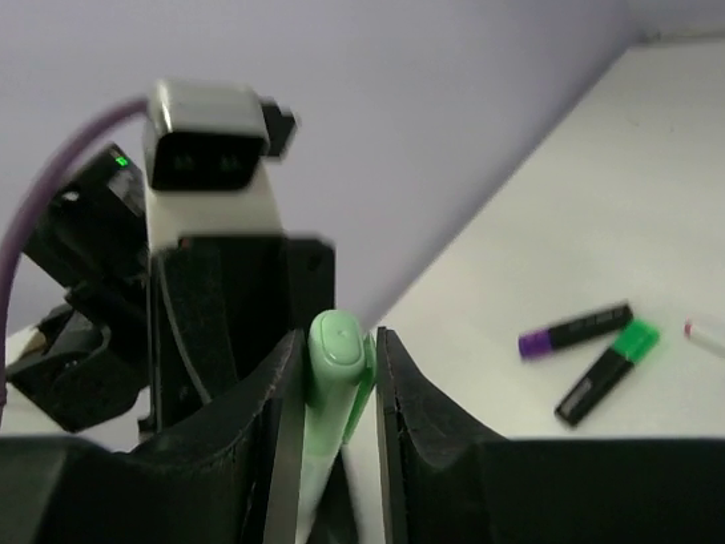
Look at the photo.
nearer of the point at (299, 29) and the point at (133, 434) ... the point at (299, 29)
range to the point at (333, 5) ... 23.5 inches
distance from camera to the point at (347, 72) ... 24.6 inches
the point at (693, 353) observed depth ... 15.5 inches
